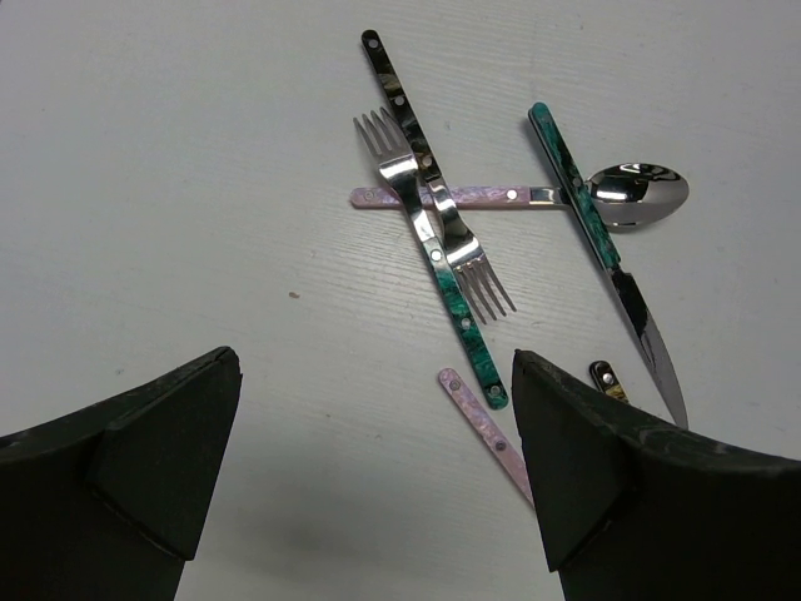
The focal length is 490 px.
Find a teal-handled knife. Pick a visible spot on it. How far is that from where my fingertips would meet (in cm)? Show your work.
Where the fingertips would meet: pixel (373, 360), depth ≈ 14.9 cm
Teal-handled knife: pixel (652, 344), depth ≈ 31.0 cm
Forward = object depth − fingertip depth = 31.0 − 14.9 = 16.1 cm
Right of the fingertips ≈ 17.2 cm
Down from the fingertips ≈ 0.8 cm
Straight-line distance = √(forward² + right² + down²) = √(16.1² + 17.2² + 0.8²) = 23.6 cm
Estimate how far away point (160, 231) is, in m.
0.319
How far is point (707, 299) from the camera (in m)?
0.318
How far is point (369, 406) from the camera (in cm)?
30.8
